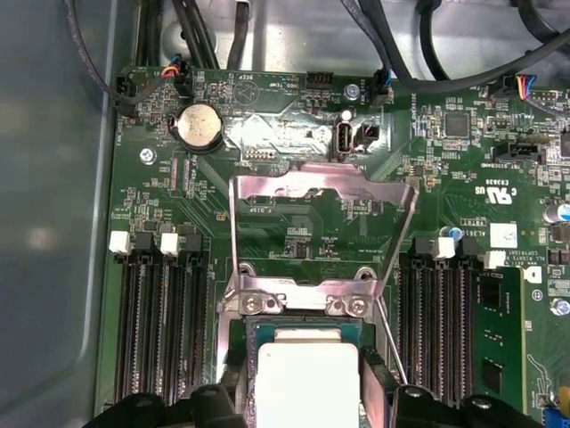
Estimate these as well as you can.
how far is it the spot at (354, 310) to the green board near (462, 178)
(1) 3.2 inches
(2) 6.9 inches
(1) 3.2 inches
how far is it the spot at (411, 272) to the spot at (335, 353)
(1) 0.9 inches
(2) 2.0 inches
(2) 2.0 inches
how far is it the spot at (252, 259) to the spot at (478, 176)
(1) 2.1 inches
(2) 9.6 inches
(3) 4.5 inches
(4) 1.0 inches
(3) 4.5 inches
